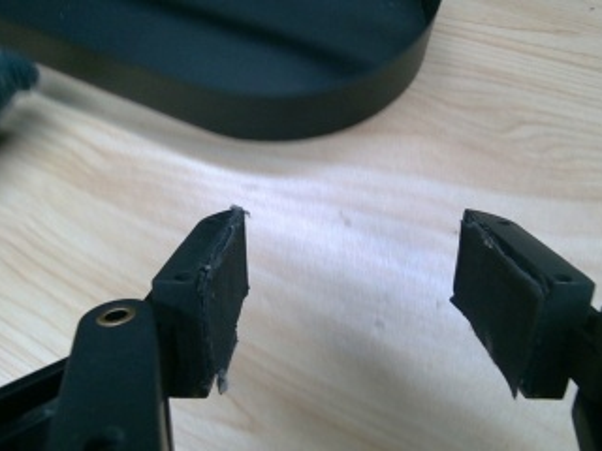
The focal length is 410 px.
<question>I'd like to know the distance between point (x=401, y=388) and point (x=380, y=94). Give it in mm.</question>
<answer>116 mm</answer>
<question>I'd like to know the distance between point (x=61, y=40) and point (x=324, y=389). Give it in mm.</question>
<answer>174 mm</answer>
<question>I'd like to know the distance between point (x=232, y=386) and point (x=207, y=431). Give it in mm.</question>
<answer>15 mm</answer>
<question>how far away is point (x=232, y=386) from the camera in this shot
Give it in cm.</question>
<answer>13.7 cm</answer>
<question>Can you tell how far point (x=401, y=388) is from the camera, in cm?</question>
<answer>13.4 cm</answer>
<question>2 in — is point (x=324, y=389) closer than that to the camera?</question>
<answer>Nope</answer>
